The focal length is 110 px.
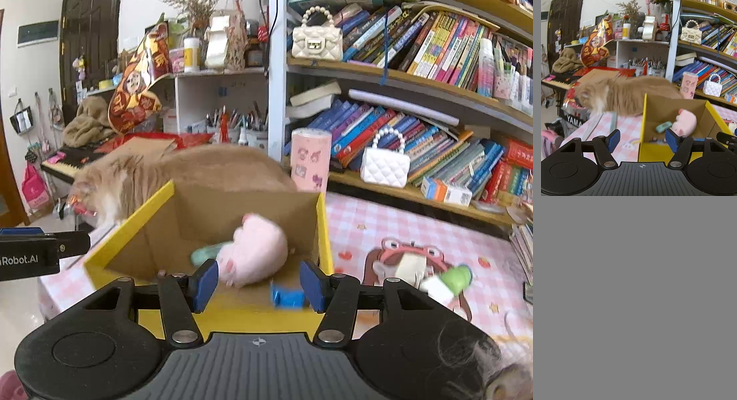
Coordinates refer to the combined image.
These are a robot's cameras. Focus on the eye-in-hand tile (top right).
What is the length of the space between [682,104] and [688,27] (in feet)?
1.586

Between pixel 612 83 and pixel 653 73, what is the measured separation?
443 mm

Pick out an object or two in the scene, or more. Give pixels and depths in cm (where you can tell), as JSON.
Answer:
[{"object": "tan long-haired cat", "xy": [620, 93], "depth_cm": 45.9}, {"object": "mint-green toy car", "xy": [663, 127]}]

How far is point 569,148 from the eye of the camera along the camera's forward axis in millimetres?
74

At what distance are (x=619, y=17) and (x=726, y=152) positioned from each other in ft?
3.642

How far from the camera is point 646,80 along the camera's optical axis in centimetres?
51.1

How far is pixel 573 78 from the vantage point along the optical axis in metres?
0.744

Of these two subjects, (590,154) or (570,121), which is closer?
(590,154)

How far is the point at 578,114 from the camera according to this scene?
50.9cm

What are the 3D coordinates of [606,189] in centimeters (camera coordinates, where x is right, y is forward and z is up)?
(-1.5, 3.8, -4.2)

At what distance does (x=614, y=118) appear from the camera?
1.399 ft

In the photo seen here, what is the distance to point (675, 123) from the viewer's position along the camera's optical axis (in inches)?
13.66

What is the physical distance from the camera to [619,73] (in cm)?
71.8

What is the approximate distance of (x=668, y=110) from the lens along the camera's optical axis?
1.288ft

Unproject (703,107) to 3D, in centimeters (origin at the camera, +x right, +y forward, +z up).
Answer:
(24.4, 37.4, -3.4)

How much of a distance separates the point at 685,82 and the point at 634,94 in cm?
26.5

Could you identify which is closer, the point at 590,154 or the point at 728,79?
the point at 590,154

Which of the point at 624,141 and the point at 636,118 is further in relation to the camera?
the point at 636,118
